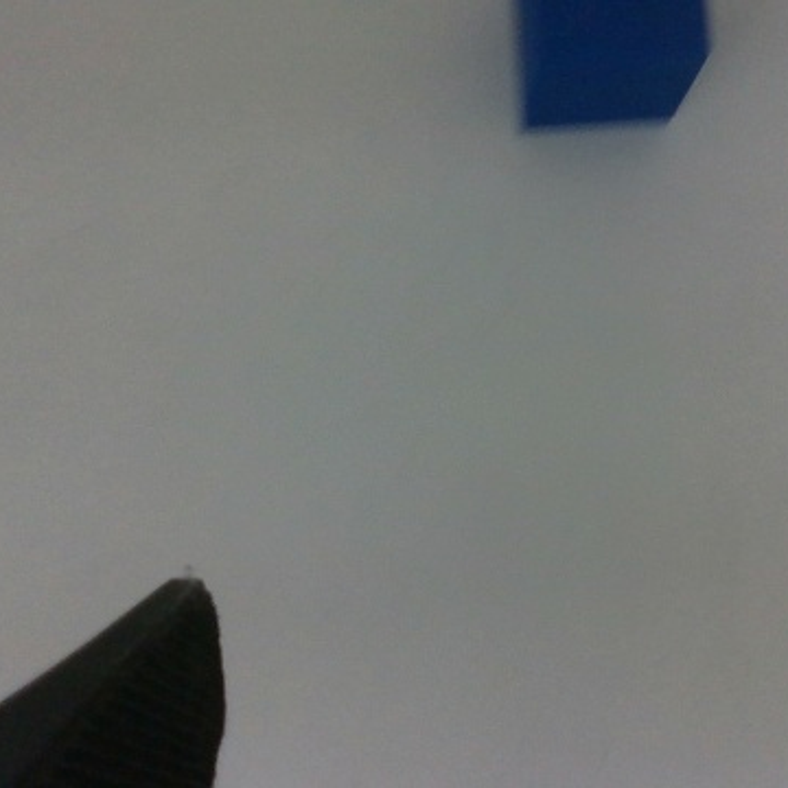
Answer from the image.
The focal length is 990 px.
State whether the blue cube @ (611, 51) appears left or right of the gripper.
Looks like right.
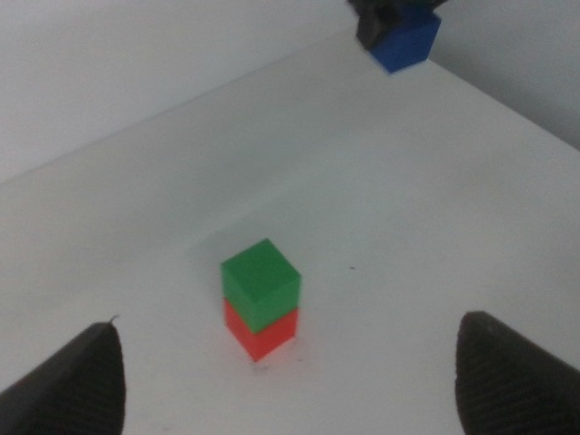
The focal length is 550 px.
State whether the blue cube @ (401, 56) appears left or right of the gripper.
Looks like right.
